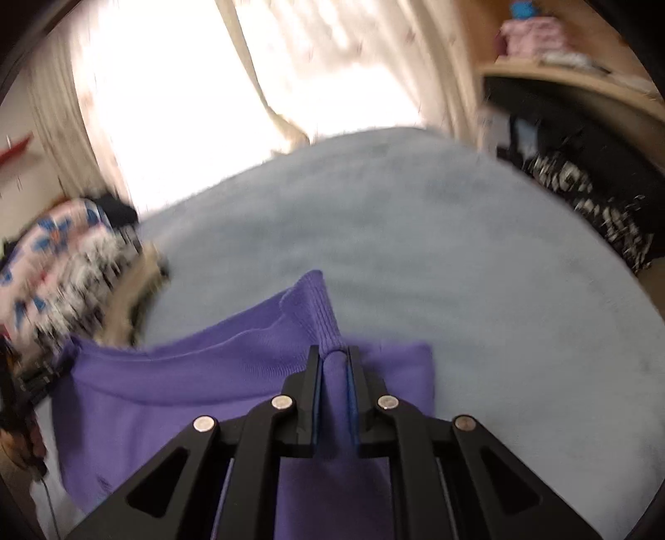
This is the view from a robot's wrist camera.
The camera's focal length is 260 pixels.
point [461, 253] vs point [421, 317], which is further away point [461, 253]
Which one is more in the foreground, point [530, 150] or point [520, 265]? point [520, 265]
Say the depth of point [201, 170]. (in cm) 97.5
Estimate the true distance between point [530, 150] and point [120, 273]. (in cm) 115.3
